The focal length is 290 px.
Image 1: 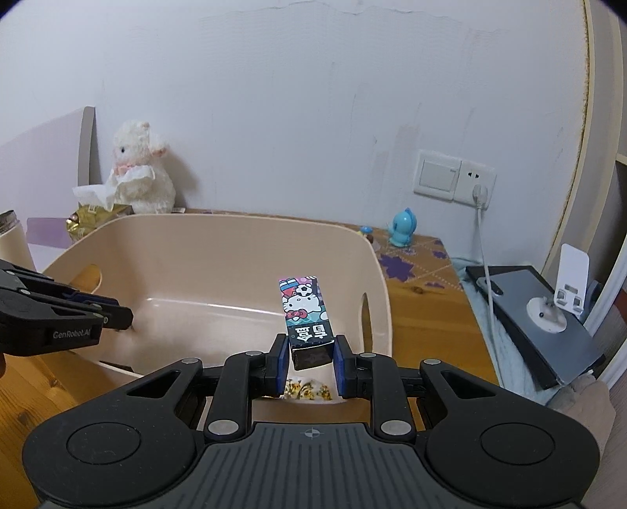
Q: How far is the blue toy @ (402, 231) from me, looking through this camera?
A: 52 centimeters
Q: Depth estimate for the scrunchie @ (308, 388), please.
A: 25 centimeters
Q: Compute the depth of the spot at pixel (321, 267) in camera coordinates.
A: 31 centimeters
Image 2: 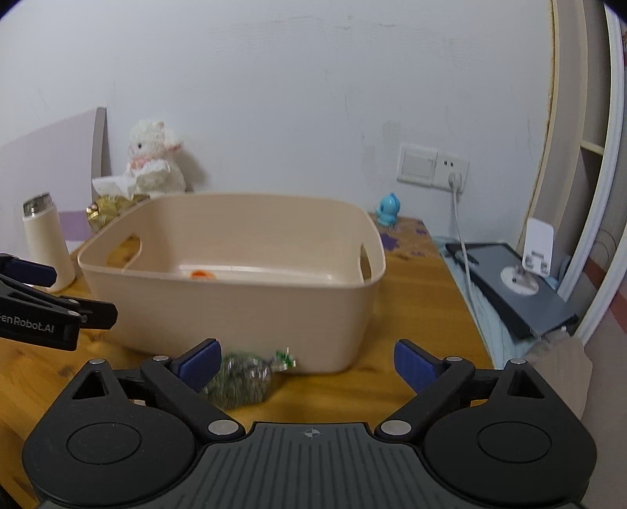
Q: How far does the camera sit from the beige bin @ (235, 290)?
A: 21 centimeters
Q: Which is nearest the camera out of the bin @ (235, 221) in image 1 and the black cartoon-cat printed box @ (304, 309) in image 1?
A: the black cartoon-cat printed box
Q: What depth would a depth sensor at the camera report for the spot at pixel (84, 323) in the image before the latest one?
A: 13 centimeters
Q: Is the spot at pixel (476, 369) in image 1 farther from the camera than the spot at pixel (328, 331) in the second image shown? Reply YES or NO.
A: YES
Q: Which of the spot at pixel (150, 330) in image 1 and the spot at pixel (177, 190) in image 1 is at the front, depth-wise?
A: the spot at pixel (150, 330) in image 1
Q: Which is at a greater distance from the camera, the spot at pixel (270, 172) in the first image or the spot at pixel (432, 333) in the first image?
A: the spot at pixel (270, 172) in the first image
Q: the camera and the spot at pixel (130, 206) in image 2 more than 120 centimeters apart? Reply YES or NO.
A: NO
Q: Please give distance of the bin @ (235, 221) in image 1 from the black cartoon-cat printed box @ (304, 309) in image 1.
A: 18 centimeters
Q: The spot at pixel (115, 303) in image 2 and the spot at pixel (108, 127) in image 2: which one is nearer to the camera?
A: the spot at pixel (115, 303) in image 2
